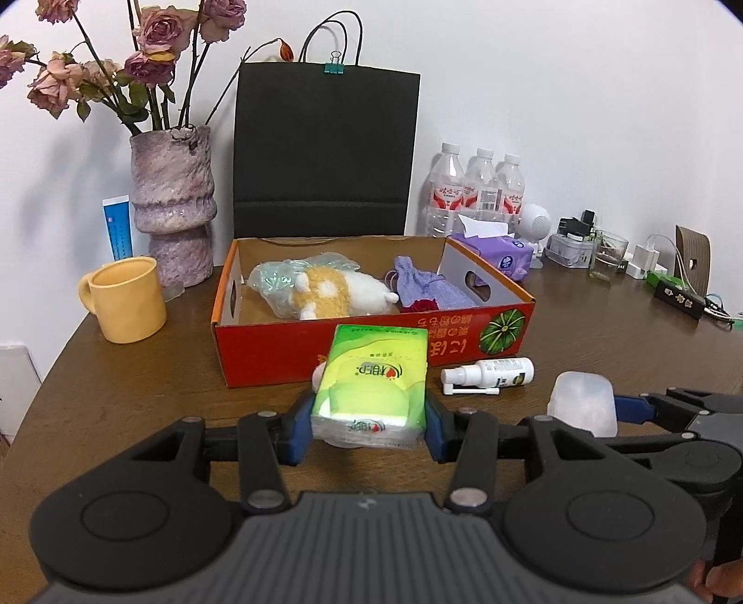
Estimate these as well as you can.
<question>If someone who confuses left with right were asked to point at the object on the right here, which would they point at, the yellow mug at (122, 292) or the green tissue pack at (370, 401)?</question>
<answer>the yellow mug</answer>
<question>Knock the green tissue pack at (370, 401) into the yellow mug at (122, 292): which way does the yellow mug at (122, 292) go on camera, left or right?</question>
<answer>left</answer>
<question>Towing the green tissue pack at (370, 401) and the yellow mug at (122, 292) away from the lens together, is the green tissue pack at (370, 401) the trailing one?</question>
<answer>yes</answer>
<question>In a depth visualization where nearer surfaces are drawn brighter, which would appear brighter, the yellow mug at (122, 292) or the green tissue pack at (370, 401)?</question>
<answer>the green tissue pack</answer>
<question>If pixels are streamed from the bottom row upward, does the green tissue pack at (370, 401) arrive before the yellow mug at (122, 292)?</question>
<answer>yes</answer>
